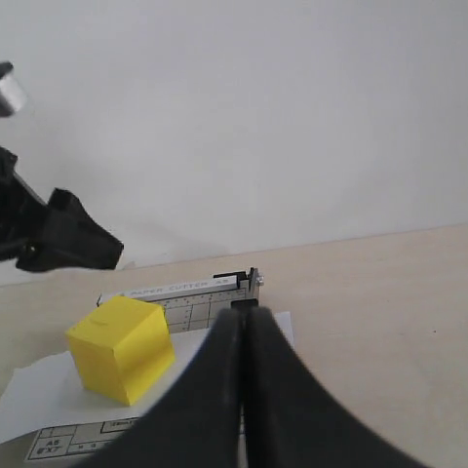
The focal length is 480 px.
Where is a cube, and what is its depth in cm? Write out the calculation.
Location: (122, 346)
Opposite edges: (82, 380), (164, 318)
Span in the image = √((164 - 82)² + (380 - 318)²) = 103 px
Physical span ≈ 9.1 cm
Depth = focal length · physical span / span in the image = 480 · 9.1 / 103 = 42.4 cm
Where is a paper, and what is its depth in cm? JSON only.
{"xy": [44, 395], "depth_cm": 44.3}
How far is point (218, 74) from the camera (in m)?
0.602
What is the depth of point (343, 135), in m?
0.630
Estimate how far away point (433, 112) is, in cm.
61.4
